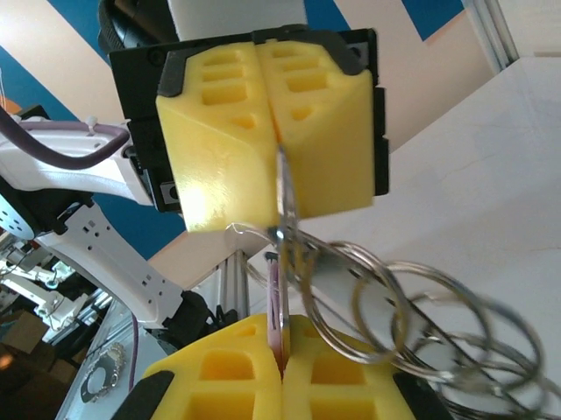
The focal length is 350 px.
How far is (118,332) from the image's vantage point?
962mm

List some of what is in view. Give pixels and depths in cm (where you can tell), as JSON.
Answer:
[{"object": "key", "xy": [278, 302], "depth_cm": 7.5}, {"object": "keyring", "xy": [285, 179]}]

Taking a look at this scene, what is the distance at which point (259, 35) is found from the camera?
0.108 meters

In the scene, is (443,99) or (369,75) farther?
(443,99)

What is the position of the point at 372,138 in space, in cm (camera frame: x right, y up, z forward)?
(2.2, 1.7, 8.0)

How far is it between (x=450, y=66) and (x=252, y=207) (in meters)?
0.822

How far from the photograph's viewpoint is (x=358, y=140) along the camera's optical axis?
0.075 metres

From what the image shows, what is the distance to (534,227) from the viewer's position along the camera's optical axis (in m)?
0.395

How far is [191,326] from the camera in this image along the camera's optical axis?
514mm

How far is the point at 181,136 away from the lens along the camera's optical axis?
73mm

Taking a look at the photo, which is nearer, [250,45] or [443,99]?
[250,45]

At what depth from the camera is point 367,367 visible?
2.63 inches

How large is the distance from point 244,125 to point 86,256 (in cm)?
41.6

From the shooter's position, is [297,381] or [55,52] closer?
[297,381]

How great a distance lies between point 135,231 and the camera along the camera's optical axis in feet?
2.646

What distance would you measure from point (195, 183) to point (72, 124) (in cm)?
30.3

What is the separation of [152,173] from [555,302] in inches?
14.93

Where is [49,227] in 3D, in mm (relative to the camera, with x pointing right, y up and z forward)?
(-253, -20, 376)
